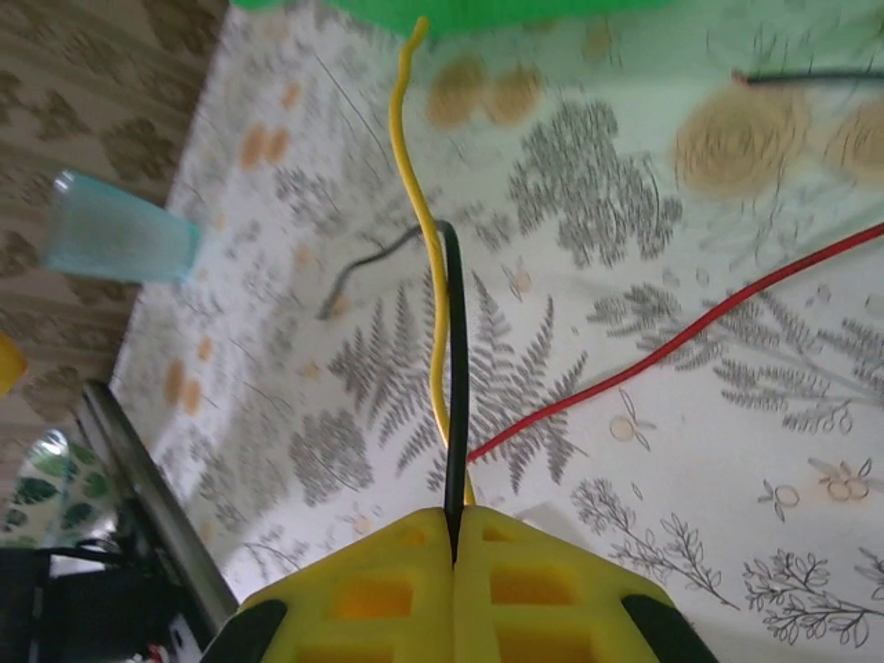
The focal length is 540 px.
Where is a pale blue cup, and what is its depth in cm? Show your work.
Location: (105, 234)
Endpoints: (113, 279), (130, 195)
Size in pixels = √((130 - 113)² + (279 - 195)²) = 86 px
True size ≈ 6.8 cm
Distance = focal length × true size / size in pixels = 540 × 6.8 / 86 = 42.7 cm
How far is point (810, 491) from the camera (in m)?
0.149
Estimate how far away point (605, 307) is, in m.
0.200
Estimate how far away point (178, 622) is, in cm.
35.9
